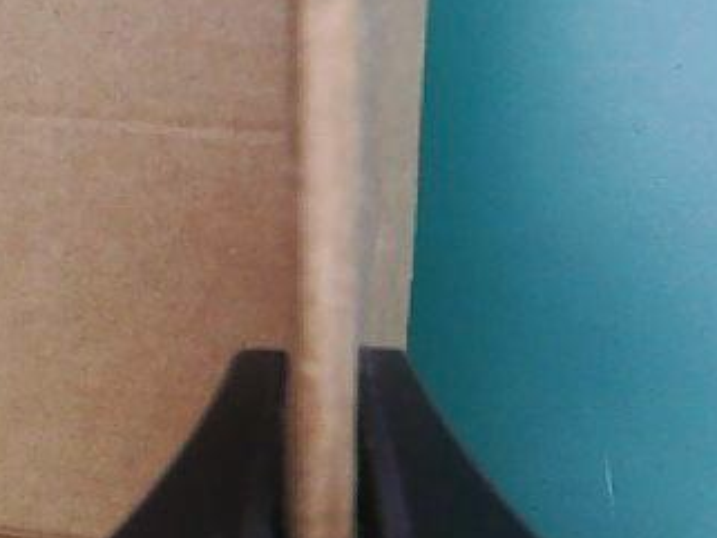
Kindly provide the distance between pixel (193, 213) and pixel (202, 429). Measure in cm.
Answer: 8.2 centimeters
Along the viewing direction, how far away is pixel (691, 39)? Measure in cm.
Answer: 25.3 centimeters
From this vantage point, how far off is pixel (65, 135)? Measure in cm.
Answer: 17.5 centimeters
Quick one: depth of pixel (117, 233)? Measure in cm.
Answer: 17.9 centimeters
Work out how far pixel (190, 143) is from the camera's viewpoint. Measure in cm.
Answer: 17.4 centimeters
